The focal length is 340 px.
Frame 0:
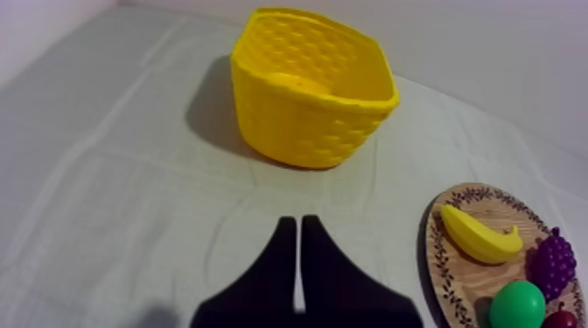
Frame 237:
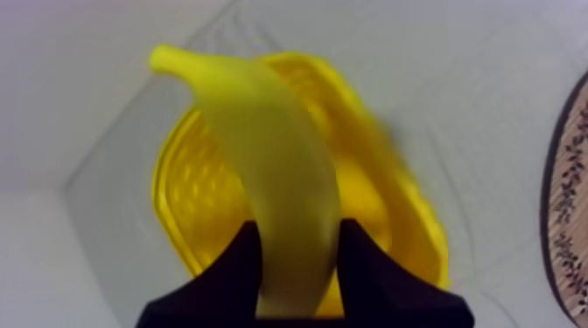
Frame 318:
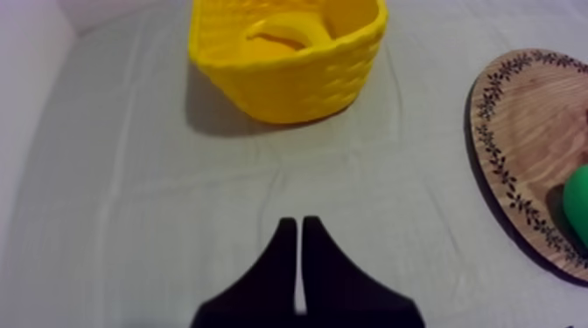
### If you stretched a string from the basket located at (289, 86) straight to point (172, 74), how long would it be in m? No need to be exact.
0.23 metres

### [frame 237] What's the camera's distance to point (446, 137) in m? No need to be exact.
0.29 metres

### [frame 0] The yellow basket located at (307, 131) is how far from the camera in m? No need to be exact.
0.35 metres

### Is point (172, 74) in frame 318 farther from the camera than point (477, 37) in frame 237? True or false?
true

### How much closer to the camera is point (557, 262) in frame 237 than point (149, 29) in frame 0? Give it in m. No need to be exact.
0.33 metres

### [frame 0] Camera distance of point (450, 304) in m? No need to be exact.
0.31 metres

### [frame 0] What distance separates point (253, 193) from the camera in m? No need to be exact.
0.36 metres

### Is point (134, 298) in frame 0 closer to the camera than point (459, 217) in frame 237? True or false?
true

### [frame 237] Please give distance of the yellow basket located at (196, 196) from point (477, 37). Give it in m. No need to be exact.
0.31 metres

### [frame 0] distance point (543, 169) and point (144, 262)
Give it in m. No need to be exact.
0.81 metres

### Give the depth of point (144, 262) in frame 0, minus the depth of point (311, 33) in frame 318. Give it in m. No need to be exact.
-0.16 metres

